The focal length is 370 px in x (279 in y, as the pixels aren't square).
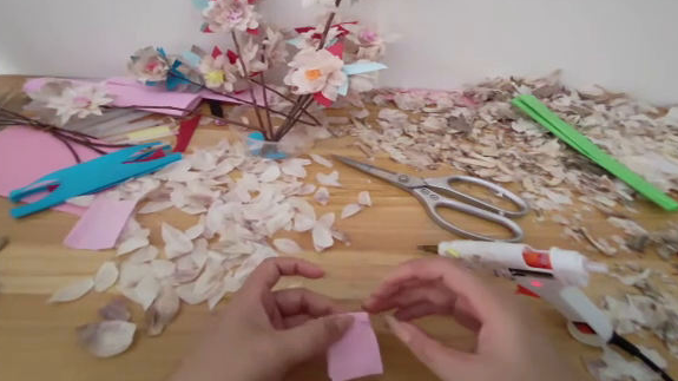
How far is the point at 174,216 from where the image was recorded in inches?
14.89

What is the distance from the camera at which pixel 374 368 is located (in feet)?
0.87

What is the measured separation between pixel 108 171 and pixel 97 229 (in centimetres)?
7.6

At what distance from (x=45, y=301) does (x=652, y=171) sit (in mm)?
652

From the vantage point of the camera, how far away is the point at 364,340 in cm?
26.8

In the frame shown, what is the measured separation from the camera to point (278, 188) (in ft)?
1.36

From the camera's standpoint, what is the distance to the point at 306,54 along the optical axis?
1.213 feet

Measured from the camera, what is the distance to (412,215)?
41.2cm

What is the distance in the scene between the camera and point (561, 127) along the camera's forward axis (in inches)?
20.35

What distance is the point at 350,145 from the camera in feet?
1.59

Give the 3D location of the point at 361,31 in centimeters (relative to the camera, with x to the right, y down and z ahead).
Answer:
(3.1, -27.6, 44.1)

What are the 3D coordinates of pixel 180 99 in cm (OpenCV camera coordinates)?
(-22.3, -16.6, 49.1)

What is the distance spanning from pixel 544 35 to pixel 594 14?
2.82 inches

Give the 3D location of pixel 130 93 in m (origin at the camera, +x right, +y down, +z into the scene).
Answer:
(-0.294, -0.178, 0.487)

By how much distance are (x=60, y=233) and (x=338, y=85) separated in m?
0.32

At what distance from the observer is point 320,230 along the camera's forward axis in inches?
14.99

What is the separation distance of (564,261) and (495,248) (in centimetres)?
4.5

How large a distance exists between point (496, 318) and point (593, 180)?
1.117 ft
